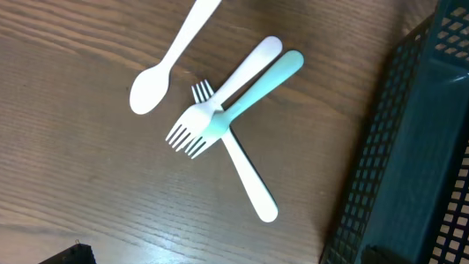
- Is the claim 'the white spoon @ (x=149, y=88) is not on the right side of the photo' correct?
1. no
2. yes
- 2. yes
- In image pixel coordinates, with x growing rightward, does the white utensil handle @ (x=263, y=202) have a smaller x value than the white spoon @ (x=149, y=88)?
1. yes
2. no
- 2. no
